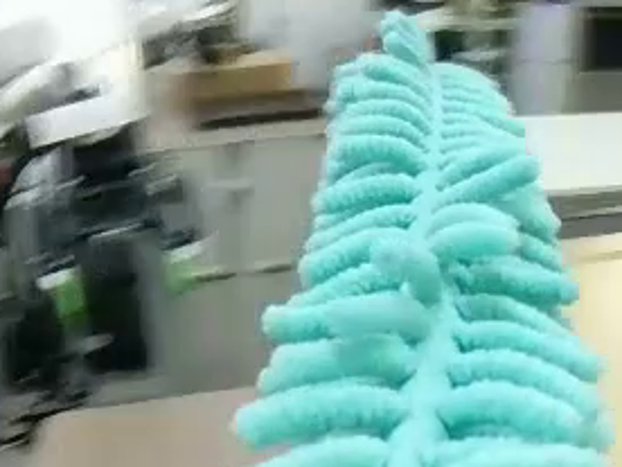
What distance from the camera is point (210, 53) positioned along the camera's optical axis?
237.6 centimetres

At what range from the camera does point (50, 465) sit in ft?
2.949

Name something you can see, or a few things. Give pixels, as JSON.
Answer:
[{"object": "duster", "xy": [424, 400]}]

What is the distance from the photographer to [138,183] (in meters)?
0.668

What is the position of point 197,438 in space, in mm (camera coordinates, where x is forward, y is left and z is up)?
(934, 138, -240)

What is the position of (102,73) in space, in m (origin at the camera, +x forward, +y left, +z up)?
(0.640, 0.171, 0.131)

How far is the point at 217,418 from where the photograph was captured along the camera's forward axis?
3.174ft

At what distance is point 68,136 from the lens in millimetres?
587

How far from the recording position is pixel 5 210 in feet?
6.917

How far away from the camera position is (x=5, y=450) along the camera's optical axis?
2.337 m

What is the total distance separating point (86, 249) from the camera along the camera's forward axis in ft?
2.146
